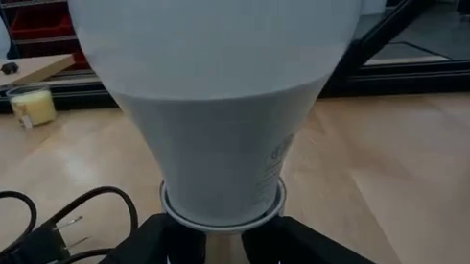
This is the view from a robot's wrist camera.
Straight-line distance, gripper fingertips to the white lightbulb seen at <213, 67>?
6.9 cm
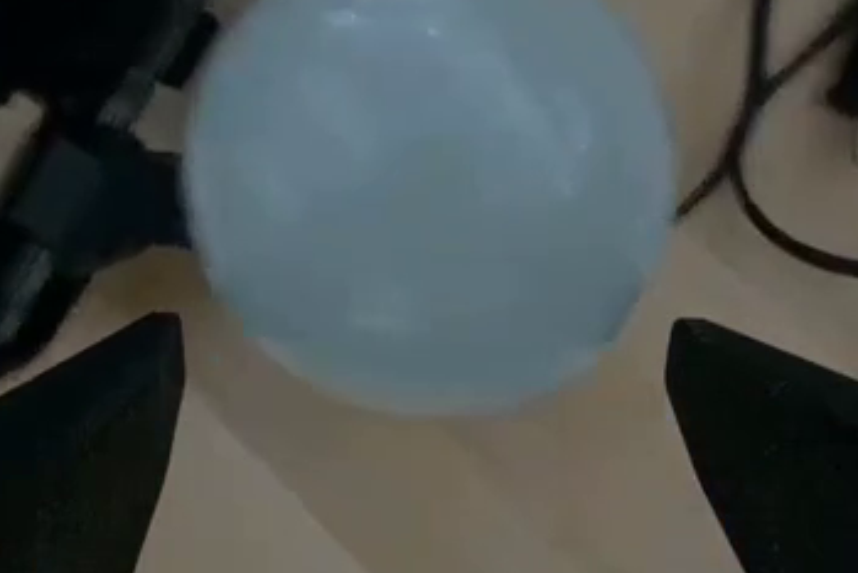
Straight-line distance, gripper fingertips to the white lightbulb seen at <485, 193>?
2.6 cm
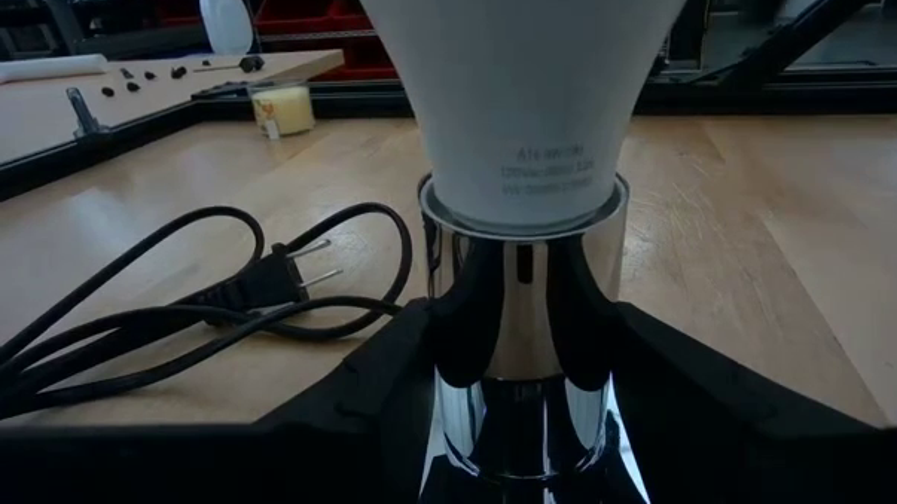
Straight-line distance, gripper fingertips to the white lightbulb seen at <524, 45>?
6.5 cm
